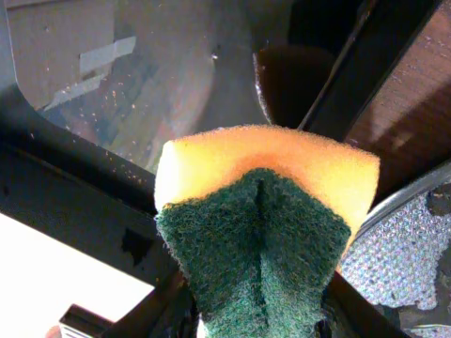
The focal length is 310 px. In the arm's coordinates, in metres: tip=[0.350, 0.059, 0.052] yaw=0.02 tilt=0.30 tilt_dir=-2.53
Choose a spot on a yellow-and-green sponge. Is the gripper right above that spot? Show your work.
Yellow-and-green sponge: pixel (261, 216)
Spot straight below the gripper: (250, 277)
Offset right in the picture ≈ 0.004 m
Offset up in the picture ≈ 0.034 m
Picture right, in the arm's axes = (cos(yaw), sin(yaw)) = (cos(0.02), sin(0.02)) = (1.000, 0.020)
Picture up, in the arm's axes = (-sin(yaw), cos(yaw)) = (-0.020, 1.000)
Move = offset right × picture right + offset up × picture up = 0.004 × (1.000, 0.020) + 0.034 × (-0.020, 1.000) = (0.003, 0.034) m
New position = tip + move = (0.350, 0.059) + (0.003, 0.034) = (0.353, 0.093) m
Length of the move = √(0.003² + 0.034²) = 0.034 m
Lined up (within 0.02 m)? 0.034 ≥ 0.02, so no
